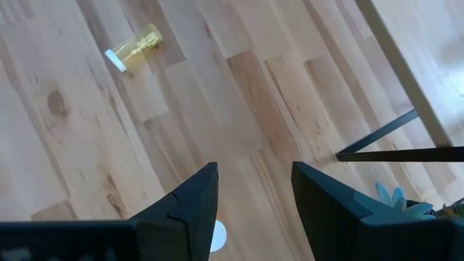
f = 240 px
Distance and direction, both horizontal and vertical, from the gripper's aim to the white cap at <110, 54> in inches?
left by 5.8; up by 1.8

I need the distance between the fingertips and the yellowish bottle at <148, 37>. Use inches. Digits only.
9.5

Forward gap along the tool axis between gripper tips and the white cap at <110, 54> in inches? Digits only.
6.6

